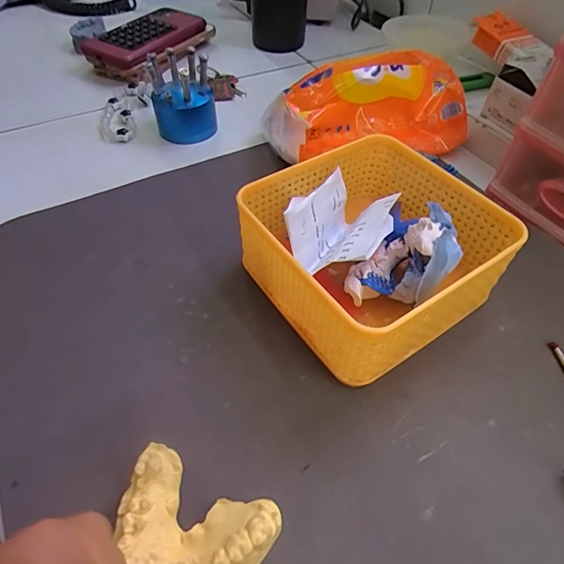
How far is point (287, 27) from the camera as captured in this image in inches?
21.02

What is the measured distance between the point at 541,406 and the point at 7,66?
0.730m

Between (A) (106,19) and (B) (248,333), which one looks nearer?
(B) (248,333)

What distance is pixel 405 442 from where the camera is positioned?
0.219 meters

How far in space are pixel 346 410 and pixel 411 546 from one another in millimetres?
70

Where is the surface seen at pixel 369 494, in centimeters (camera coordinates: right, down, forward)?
(4.3, 10.5, 20.3)

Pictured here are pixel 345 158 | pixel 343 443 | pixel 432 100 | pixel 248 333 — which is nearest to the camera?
pixel 343 443

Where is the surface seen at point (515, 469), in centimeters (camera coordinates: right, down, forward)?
(12.0, 9.6, 21.2)

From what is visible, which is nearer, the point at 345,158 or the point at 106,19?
the point at 345,158

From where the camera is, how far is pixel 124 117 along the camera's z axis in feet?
1.358

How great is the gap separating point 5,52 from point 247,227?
1.859 feet

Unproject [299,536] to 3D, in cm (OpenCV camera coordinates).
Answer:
(0.8, 11.9, 19.2)

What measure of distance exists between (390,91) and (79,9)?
0.518 meters

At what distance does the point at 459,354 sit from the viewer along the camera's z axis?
25.5 centimetres

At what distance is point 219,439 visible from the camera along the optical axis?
0.219 m

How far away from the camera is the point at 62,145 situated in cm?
40.7

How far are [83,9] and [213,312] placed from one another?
595 millimetres

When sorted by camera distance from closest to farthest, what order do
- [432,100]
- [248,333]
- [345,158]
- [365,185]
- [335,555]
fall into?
[335,555] < [248,333] < [345,158] < [365,185] < [432,100]

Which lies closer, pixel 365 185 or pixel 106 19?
pixel 365 185

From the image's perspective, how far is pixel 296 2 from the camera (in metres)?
0.509

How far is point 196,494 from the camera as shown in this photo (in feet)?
0.659

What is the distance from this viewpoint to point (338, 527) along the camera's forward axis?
0.638 feet

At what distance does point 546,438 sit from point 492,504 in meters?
0.051
